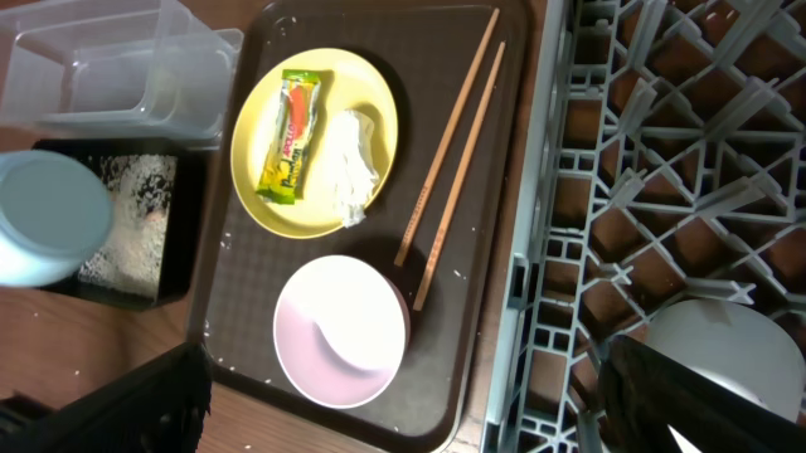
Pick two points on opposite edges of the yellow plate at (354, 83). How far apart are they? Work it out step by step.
True span ≈ 18.6 cm
Edges: (283, 235), (345, 52)
Apparent span = √((345 − 283)² + (235 − 52)²) = 193 px
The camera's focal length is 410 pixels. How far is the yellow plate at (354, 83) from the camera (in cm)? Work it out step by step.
Depth = focal length × true span ÷ apparent span = 410 × 18.6 ÷ 193 = 39.5 cm
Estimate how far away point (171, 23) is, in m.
0.372
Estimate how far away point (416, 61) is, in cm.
37.6
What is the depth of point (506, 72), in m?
0.342
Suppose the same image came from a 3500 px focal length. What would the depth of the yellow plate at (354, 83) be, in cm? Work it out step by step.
Depth = focal length × true span ÷ apparent span = 3500 × 18.6 ÷ 193 = 337.3 cm
